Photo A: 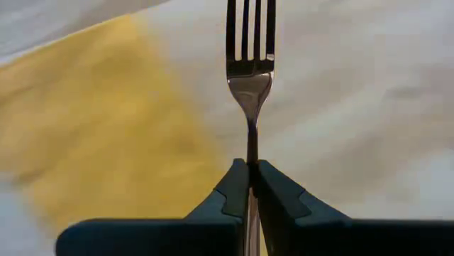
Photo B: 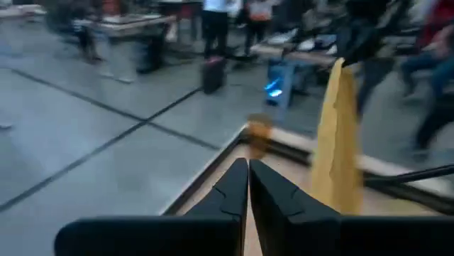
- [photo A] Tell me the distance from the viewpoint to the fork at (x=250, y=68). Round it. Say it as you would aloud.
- Eleven centimetres.
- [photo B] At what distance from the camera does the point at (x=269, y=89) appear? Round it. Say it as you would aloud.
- Three hundred ten centimetres.
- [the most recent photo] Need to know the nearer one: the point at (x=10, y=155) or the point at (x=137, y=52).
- The point at (x=10, y=155).
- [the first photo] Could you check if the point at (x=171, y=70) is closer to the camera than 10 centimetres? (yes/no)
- No.
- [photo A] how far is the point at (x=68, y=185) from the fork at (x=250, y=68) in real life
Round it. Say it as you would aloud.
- Sixteen centimetres.
